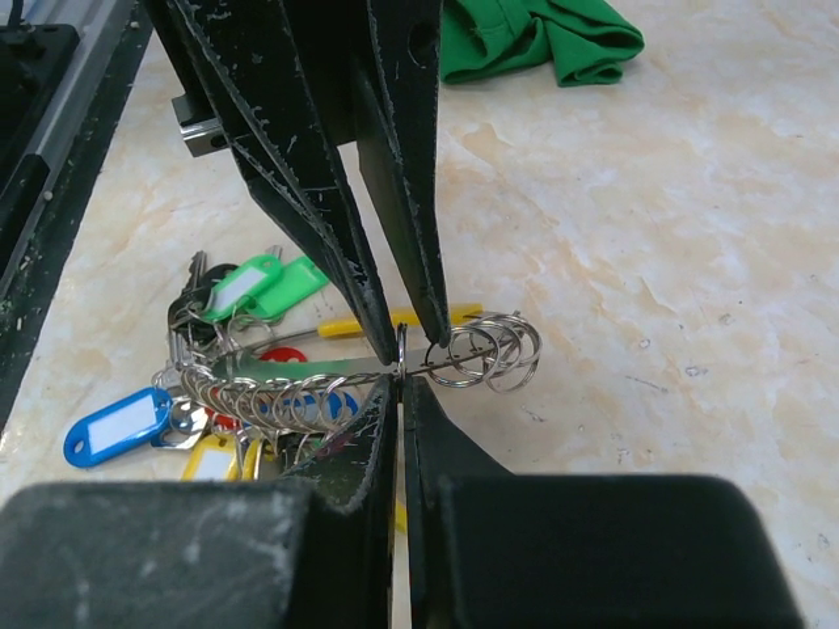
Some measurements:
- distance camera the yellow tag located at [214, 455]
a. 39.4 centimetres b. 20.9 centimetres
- b.
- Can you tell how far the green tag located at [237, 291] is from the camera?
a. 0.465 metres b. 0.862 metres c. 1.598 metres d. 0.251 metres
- d.
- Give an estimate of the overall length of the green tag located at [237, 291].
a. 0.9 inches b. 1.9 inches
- b.
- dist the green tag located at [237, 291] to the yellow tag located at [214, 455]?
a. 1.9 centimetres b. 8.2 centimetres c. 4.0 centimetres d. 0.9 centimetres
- b.
